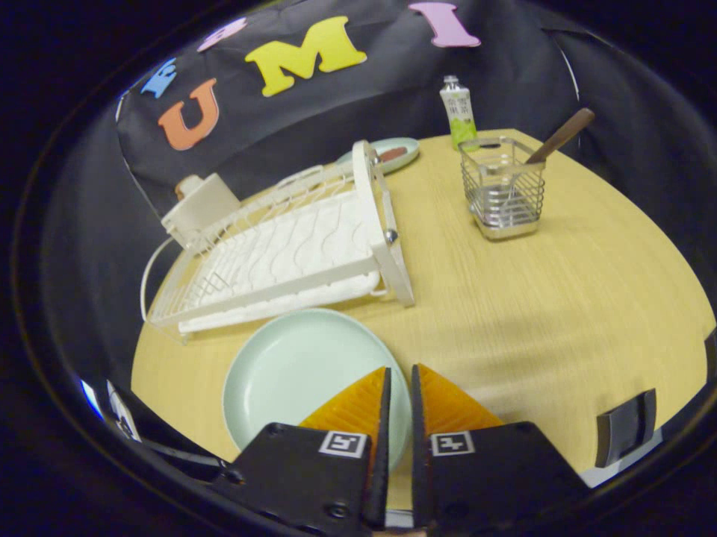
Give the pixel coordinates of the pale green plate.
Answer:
[296,373]

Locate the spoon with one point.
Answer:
(560, 136)

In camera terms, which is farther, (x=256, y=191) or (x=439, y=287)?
(x=256, y=191)

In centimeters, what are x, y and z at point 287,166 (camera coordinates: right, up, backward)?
(-25.4, 38.5, -71.2)

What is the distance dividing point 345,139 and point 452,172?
0.407 m

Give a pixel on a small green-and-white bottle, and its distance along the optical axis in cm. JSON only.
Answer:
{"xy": [458, 110], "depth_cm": 33.3}

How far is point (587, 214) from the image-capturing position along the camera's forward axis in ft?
0.674

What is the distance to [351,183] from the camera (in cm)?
49.4

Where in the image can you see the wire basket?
[503, 190]

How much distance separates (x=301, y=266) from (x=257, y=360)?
0.167m

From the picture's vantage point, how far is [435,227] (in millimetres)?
292

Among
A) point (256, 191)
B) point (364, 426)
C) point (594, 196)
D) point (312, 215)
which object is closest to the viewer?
point (364, 426)

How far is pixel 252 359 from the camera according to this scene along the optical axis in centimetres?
21.9

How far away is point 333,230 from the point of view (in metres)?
0.373

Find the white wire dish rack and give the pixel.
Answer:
(293,253)

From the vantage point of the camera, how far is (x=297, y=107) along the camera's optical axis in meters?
0.552

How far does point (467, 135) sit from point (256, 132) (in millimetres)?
639

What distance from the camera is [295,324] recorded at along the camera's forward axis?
0.736 ft

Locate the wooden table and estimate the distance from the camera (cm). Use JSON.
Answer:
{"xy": [554, 298], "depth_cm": 16.4}

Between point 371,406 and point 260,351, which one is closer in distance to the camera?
point 371,406

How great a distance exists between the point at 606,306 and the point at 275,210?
61.4 cm

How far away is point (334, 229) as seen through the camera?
0.373 metres

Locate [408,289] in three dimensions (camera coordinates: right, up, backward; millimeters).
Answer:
(43, -20, -204)
